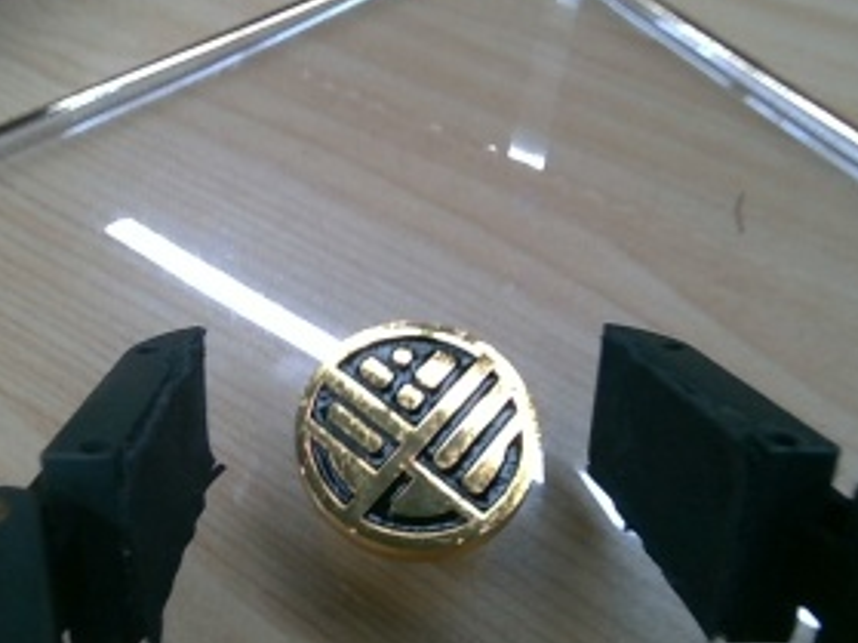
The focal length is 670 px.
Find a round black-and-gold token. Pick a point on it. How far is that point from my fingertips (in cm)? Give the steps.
Where the fingertips would meet: pixel (395, 374), depth: about 11.2 cm
Round black-and-gold token: pixel (419, 423), depth: about 9.1 cm
Forward = object depth - fingertip depth = 9.1 - 11.2 = -2.1 cm
Right of the fingertips: about 0.2 cm
Down from the fingertips: about 0.5 cm
Total distance = sqrt(forward^2 + right^2 + down^2) = sqrt((-2.1)^2 + 0.2^2 + 0.5^2) = 2.2 cm
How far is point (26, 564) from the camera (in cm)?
5.8
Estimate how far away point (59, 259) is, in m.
0.146
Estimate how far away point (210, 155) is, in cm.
16.1
